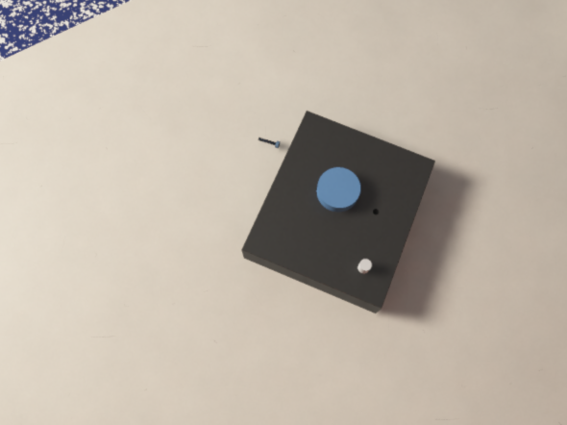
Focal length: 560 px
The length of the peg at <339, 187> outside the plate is 0.010 metres.
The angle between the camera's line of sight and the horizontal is 73 deg.
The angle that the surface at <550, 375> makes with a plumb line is 90 deg.
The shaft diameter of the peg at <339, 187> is 0.030 metres.
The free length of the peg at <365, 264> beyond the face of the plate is 0.010 metres.
